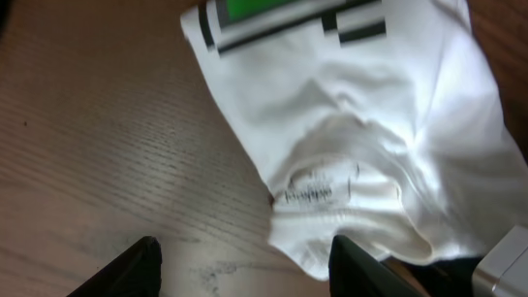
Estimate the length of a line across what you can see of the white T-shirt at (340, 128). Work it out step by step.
True size ≈ 15.4 cm
Edges: (252, 160), (492, 75)
Size in pixels = √((492 - 252)² + (160 - 75)²) = 255 px
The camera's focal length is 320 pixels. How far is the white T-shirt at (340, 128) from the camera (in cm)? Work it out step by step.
Depth = focal length · true size / size in pixels = 320 · 15.4 / 255 = 19.3 cm
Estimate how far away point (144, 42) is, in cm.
22.0
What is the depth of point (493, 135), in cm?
19.2
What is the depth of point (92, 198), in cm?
25.2
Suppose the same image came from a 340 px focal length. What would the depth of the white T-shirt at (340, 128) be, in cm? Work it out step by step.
Depth = focal length · true size / size in pixels = 340 · 15.4 / 255 = 20.5 cm
